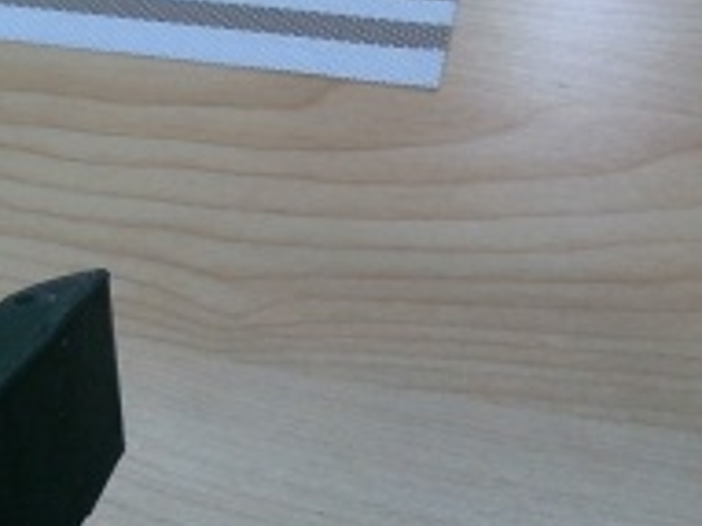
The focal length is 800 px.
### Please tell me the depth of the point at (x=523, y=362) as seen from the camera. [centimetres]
15.4 cm.

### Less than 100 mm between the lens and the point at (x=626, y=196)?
No.

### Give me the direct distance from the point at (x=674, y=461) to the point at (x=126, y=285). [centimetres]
11.3 cm.

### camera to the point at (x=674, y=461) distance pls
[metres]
0.141 m.

